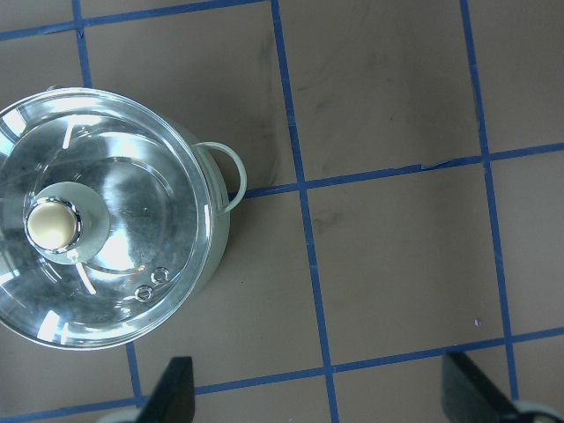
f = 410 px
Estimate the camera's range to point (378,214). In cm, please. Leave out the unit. 51.4
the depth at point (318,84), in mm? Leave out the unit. 506
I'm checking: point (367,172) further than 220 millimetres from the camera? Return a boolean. True
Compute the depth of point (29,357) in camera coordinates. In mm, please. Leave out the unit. 509
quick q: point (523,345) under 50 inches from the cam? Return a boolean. True
